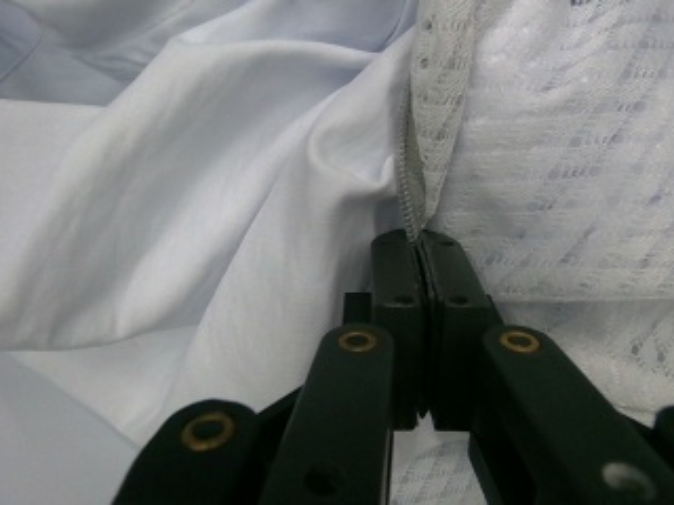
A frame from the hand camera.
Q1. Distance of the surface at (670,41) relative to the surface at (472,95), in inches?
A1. 2.6 in

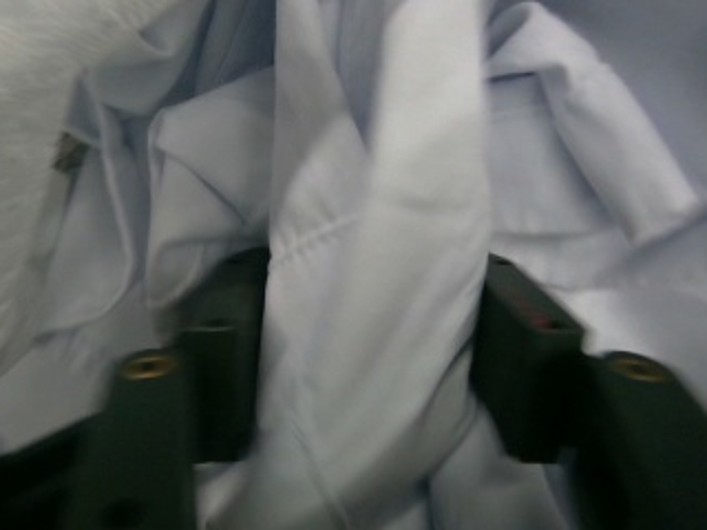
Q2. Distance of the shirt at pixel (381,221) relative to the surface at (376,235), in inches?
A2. 0.1 in

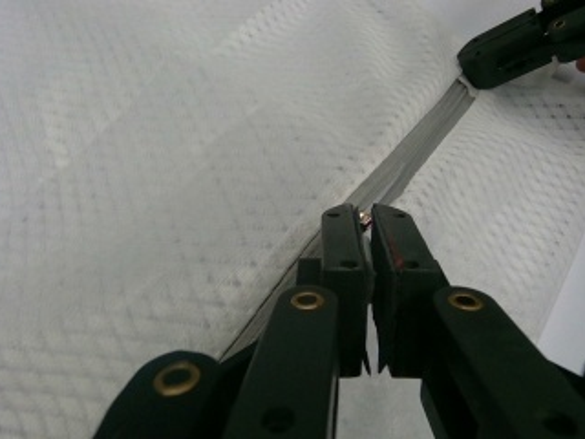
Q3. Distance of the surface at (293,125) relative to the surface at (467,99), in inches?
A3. 4.0 in

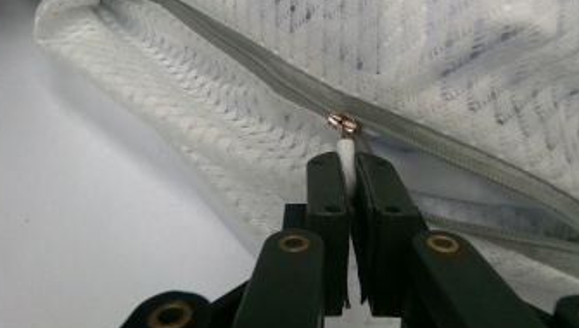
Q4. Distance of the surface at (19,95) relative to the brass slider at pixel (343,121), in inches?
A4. 6.8 in

